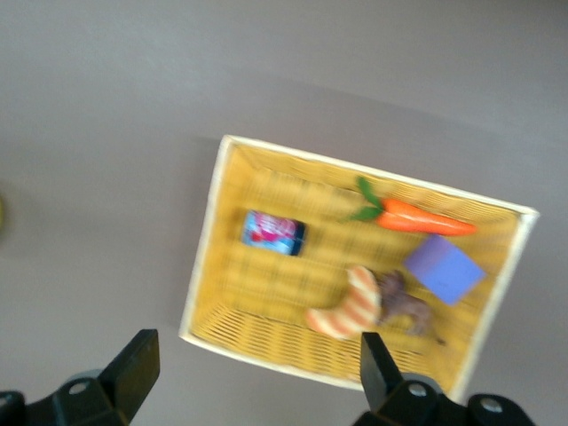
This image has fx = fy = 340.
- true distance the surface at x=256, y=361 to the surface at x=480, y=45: 50.6 cm
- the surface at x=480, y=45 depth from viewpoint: 43.6 cm
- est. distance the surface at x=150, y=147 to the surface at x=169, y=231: 11.8 cm
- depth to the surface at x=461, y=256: 42.8 cm
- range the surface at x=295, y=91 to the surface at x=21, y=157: 38.6 cm
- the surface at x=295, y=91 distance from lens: 44.9 cm
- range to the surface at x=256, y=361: 46.0 cm
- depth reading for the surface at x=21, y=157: 46.8 cm
